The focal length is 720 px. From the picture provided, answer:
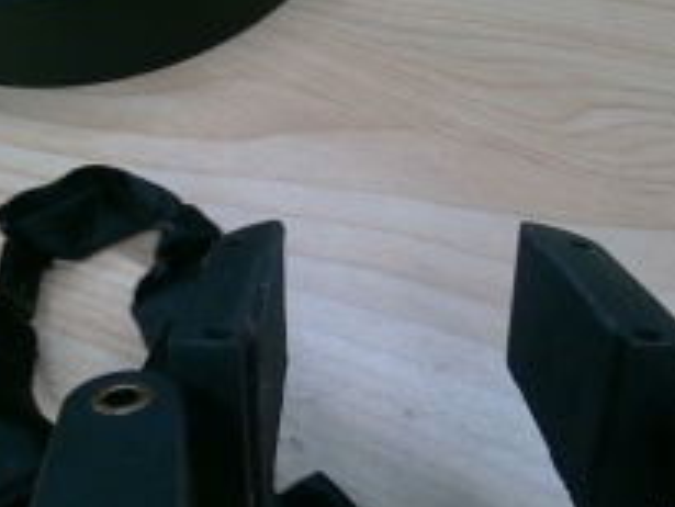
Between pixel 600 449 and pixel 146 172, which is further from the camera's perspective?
pixel 146 172

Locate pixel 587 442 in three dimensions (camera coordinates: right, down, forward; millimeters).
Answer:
(28, 21, 80)

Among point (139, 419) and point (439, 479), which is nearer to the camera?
point (139, 419)

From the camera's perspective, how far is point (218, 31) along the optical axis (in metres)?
0.204

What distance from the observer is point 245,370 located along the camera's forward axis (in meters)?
0.075

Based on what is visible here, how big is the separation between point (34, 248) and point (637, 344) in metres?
0.134

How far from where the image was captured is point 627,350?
0.072m

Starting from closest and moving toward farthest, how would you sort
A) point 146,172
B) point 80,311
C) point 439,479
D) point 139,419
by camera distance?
point 139,419, point 439,479, point 80,311, point 146,172

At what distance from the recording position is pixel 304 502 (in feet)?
0.418

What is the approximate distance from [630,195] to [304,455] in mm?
95

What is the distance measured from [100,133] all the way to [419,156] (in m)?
0.085

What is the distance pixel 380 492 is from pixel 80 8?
13.7cm

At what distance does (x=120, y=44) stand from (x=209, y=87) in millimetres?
26

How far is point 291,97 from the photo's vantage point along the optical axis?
0.193 metres

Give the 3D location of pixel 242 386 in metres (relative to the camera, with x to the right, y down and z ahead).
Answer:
(-0.010, 0.014, 0.074)

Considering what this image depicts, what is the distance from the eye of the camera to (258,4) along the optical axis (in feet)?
0.680

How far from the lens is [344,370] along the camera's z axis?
14.6 centimetres

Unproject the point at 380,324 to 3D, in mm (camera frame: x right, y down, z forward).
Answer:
(9, 15, 152)

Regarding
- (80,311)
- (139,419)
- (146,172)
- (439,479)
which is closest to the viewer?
(139,419)

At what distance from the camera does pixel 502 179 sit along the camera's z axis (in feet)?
0.562

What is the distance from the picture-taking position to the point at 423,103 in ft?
0.616

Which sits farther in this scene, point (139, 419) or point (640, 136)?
point (640, 136)

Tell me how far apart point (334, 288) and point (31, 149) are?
94 millimetres
